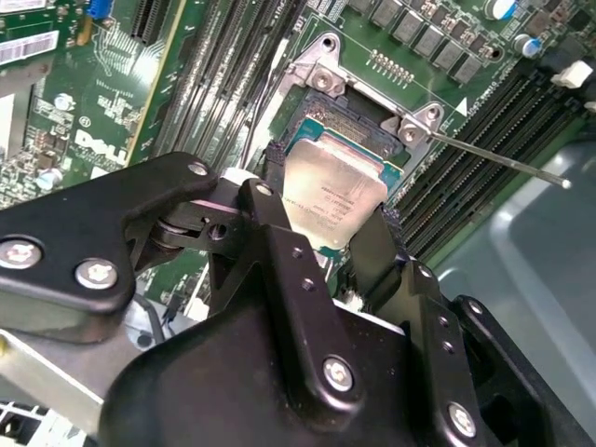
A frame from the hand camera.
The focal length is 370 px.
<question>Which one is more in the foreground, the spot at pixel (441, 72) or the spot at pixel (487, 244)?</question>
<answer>the spot at pixel (441, 72)</answer>
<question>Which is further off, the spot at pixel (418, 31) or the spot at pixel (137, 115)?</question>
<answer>the spot at pixel (137, 115)</answer>
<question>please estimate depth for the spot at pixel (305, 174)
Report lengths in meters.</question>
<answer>0.142 m</answer>
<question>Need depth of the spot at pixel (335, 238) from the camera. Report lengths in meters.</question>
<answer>0.159 m</answer>
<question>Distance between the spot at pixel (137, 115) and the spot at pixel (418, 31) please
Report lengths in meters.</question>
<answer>0.129 m</answer>
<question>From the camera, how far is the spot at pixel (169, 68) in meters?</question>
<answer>0.138 m</answer>
